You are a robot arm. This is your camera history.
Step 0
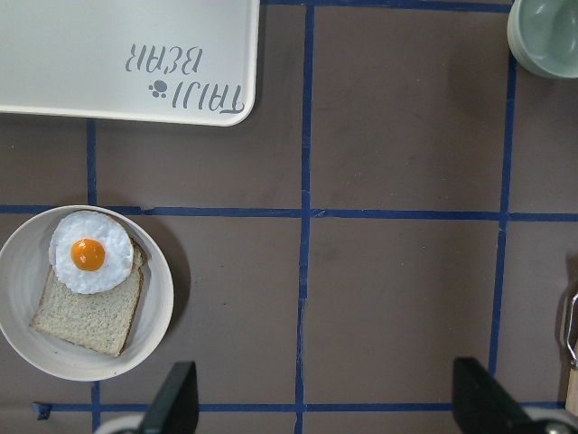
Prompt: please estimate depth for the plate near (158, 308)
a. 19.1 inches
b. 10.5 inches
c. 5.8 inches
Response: a

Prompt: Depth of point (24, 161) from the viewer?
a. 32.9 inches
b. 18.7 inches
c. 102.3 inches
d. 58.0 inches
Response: b

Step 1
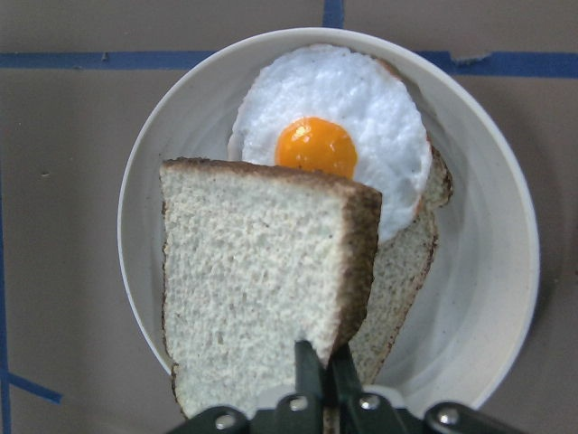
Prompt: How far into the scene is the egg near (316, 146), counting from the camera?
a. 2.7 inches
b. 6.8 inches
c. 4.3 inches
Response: b

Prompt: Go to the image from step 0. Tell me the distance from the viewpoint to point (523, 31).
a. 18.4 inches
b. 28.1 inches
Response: a

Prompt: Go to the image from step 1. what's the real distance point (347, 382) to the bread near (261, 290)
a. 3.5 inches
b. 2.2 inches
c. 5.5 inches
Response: b

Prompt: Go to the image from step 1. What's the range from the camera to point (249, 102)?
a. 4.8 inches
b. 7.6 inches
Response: b

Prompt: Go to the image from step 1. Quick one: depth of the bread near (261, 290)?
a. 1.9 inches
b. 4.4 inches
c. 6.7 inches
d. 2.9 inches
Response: c

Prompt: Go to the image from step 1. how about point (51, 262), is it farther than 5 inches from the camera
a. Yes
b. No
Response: a

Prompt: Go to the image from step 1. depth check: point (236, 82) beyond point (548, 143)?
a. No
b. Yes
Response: b

